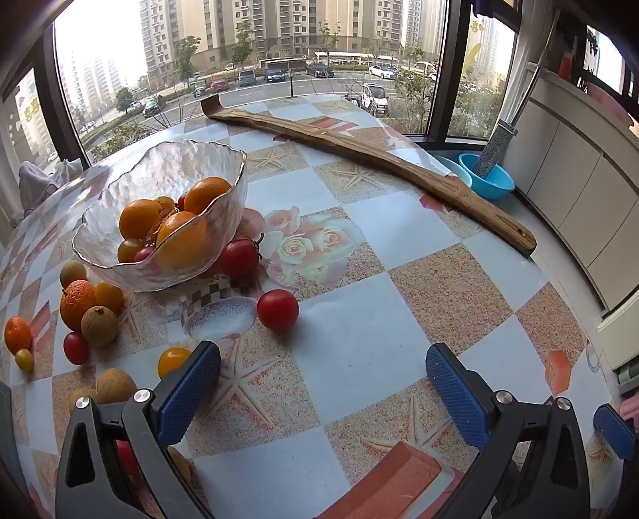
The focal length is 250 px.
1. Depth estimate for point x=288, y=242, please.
16 centimetres
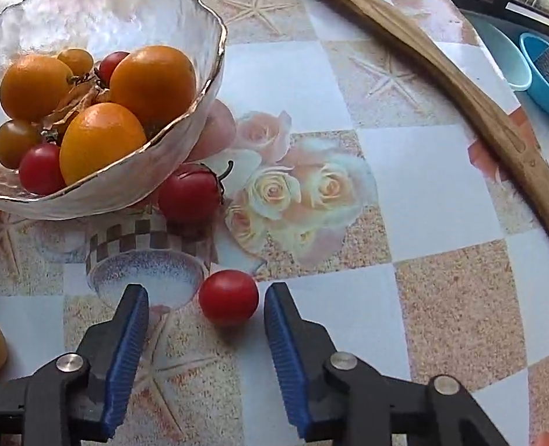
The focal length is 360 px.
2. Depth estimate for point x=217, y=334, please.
12 centimetres
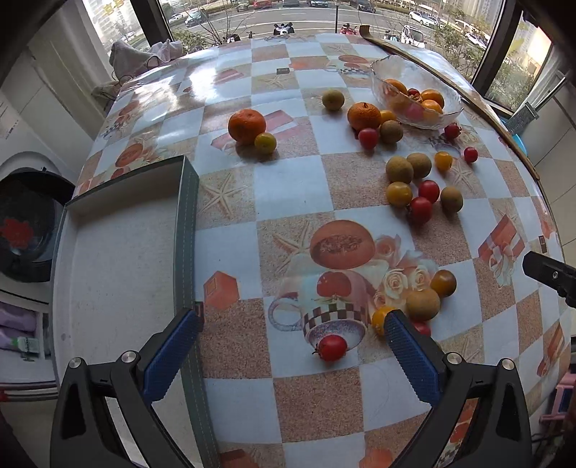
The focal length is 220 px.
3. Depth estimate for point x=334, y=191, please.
19 centimetres
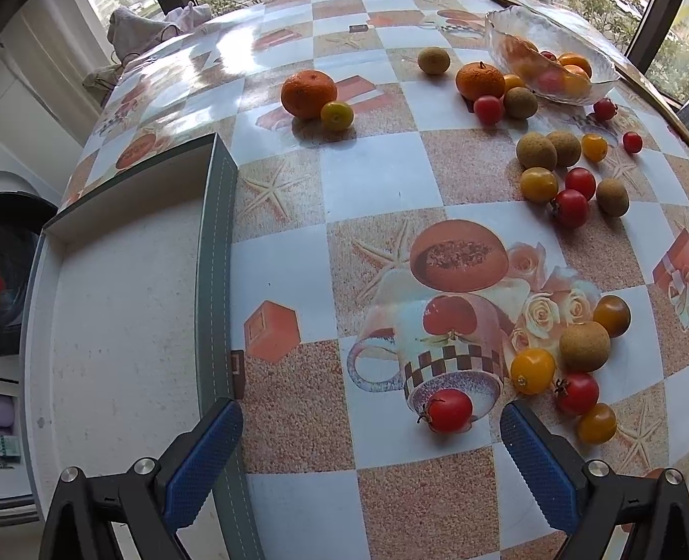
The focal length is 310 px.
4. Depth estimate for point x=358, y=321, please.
15 centimetres
